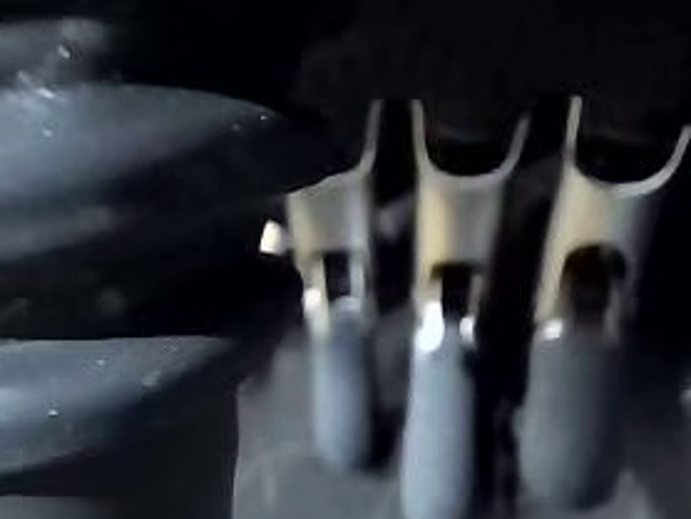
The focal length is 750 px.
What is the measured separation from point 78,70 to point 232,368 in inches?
0.91

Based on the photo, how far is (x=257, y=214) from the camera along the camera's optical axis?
0.201ft

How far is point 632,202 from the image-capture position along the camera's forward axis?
126 millimetres

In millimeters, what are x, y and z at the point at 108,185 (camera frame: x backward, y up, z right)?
(-48, 4, -14)

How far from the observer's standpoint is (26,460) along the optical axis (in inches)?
2.07

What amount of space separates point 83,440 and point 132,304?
0.010 meters

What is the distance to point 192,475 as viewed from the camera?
6.4 cm

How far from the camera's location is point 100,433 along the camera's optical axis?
0.173 feet

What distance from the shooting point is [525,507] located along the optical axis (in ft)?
0.520

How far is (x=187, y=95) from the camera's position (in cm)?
5.4

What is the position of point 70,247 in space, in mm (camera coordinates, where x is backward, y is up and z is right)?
(-48, 1, -17)

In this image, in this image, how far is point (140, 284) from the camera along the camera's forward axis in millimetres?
53

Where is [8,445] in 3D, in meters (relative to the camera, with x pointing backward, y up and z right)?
(-0.051, -0.013, -0.023)

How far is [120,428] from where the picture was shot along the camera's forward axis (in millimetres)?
54
